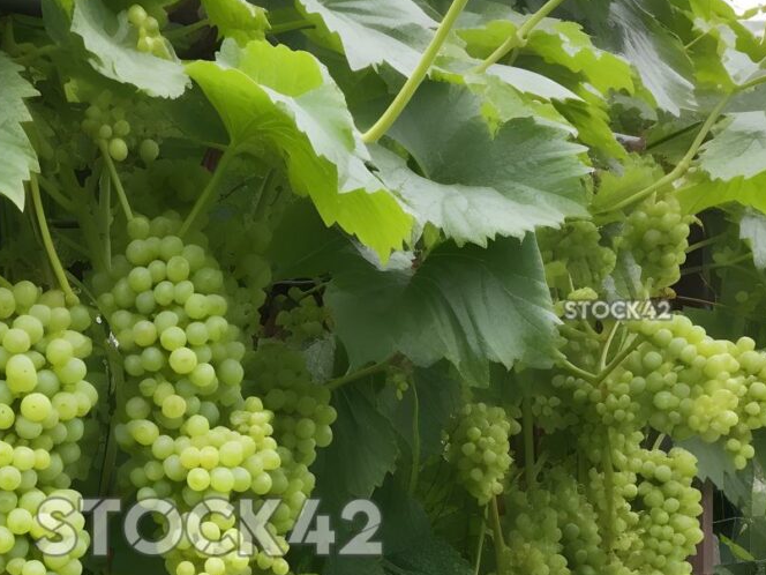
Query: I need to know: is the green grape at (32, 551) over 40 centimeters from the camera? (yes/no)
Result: yes
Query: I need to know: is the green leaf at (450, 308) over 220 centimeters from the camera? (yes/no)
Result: no
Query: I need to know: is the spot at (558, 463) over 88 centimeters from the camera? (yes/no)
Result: yes
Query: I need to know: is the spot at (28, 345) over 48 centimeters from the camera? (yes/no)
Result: yes
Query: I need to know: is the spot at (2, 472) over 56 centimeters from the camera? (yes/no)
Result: yes
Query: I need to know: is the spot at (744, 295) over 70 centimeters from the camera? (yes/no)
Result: yes
